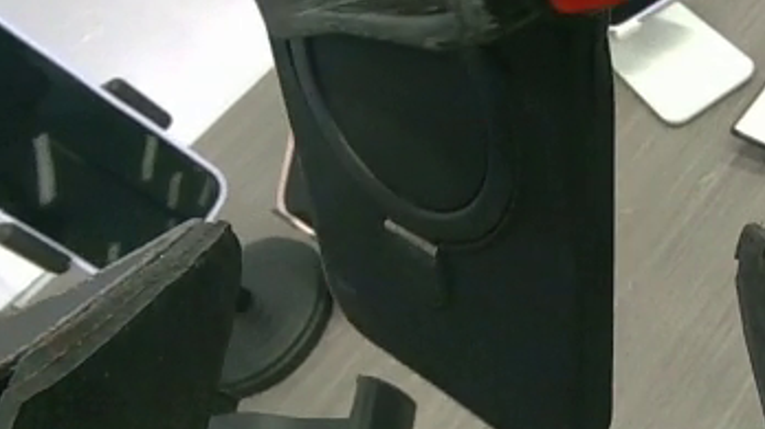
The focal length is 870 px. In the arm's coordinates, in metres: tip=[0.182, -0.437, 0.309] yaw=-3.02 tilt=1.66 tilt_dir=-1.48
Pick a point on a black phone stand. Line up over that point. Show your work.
Black phone stand: pixel (282, 302)
Where the gripper would land: (488, 246)
Error right in the picture ≈ -0.244 m
Error up in the picture ≈ 0.220 m (measured in the arm's xy plane; from this camera angle, the point appears below the landing spot)
Picture right, in the arm's axes = (cos(yaw), sin(yaw)) = (cos(-3.02), sin(-3.02)) = (-0.993, -0.121)
Picture up, in the arm's axes = (-sin(yaw), cos(yaw)) = (0.121, -0.993)
Move = error right * picture right + error up * picture up = -0.244 * (-0.993, -0.121) + 0.220 * (0.121, -0.993) = (0.269, -0.189) m
Target = tip + move = (0.182, -0.437) + (0.269, -0.189) = (0.451, -0.626) m
Length of the move = sqrt(0.269^2 + (-0.189)^2) = 0.329 m
Lined up already (within 0.02 m)? 0.329 >= 0.02, so no
